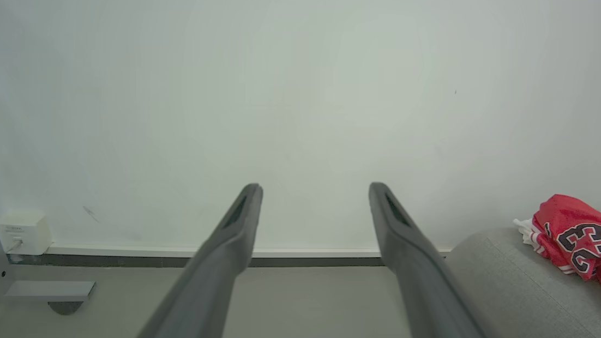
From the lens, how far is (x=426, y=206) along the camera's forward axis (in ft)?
2.658

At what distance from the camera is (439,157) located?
0.736 meters

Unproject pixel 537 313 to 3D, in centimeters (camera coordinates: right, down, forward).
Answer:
(41.2, 25.1, 42.6)

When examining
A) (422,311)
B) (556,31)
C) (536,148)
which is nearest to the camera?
(422,311)

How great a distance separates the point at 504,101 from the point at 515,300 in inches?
20.16

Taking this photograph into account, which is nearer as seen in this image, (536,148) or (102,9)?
(102,9)

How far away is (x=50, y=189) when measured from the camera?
600 mm

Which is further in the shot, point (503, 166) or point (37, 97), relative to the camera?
point (503, 166)

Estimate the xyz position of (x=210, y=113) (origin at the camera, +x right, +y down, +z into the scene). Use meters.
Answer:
(-0.196, -0.122, 0.589)

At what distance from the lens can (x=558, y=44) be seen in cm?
64.2

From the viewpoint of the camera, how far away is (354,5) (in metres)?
0.539

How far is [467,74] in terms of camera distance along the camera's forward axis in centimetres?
64.2

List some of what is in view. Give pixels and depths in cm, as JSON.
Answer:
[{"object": "large grey woven upholstered seat", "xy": [494, 283], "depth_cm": 50.4}]

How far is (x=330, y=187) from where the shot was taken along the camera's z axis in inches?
28.43

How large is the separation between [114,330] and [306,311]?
1.447ft

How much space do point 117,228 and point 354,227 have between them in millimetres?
636

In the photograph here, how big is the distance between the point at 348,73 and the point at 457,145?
0.388 meters

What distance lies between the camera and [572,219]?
17.98 inches
